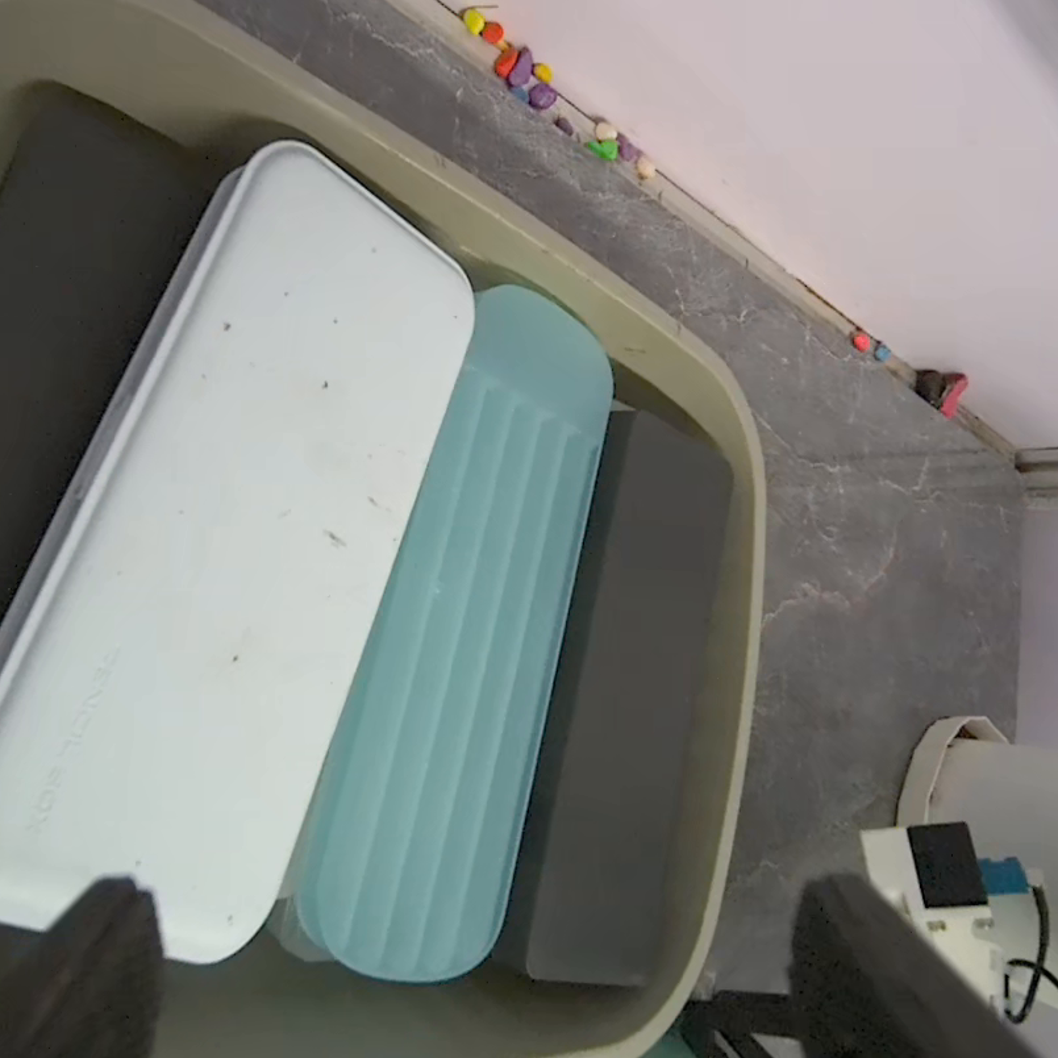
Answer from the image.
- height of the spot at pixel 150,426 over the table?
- Roughly 6.2 cm.
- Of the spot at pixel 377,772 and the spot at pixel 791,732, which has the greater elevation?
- The spot at pixel 377,772.
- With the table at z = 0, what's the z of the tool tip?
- Roughly 21.0 cm.
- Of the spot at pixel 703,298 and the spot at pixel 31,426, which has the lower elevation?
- The spot at pixel 703,298.
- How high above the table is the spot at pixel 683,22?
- Roughly 5.6 cm.
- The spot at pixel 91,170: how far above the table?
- Roughly 3.1 cm.
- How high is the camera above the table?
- Roughly 28.8 cm.
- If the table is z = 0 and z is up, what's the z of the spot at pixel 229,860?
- Roughly 6.4 cm.
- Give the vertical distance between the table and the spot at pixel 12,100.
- Roughly 1.5 cm.
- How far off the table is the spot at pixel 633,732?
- Roughly 6.1 cm.
